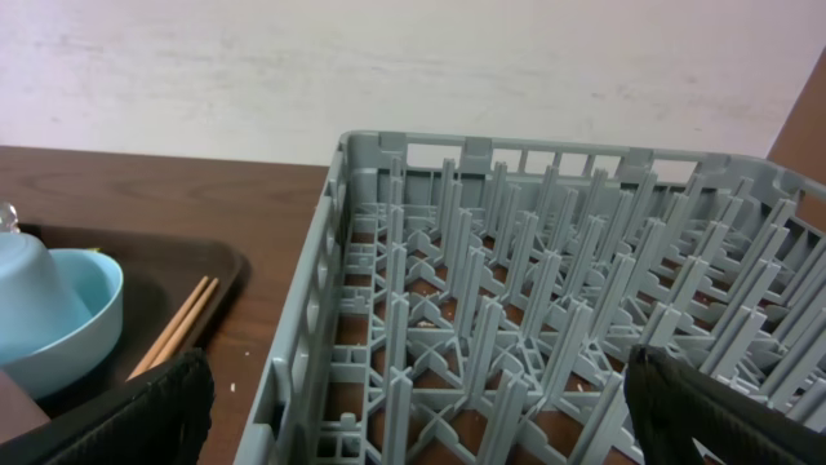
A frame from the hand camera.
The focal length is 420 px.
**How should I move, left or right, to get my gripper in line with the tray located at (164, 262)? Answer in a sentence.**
With respect to the fingers, the tray located at (164, 262) is located on the left.

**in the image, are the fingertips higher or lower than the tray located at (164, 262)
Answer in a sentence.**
In the image, the fingertips appear lower than the tray located at (164, 262).

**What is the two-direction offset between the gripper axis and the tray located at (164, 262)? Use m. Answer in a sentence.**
The sideways and vertical offset from the gripper's axis to the tray located at (164, 262) is 0.229 metres left and 0.116 metres down.

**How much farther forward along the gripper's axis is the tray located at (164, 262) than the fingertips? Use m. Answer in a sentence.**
Moving straight along its axis, the tool tip reaches the level of the tray located at (164, 262) after 0.265 metres.

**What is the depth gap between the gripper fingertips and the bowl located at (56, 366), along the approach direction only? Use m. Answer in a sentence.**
In the gripper's forward direction, the gap from the tips to the bowl located at (56, 366) measures 0.122 metres.

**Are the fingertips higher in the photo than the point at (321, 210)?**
No.

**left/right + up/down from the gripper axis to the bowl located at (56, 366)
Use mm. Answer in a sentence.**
To line the gripper up with the bowl located at (56, 366) in its own frame, it should move 216 millimetres left and 109 millimetres down.

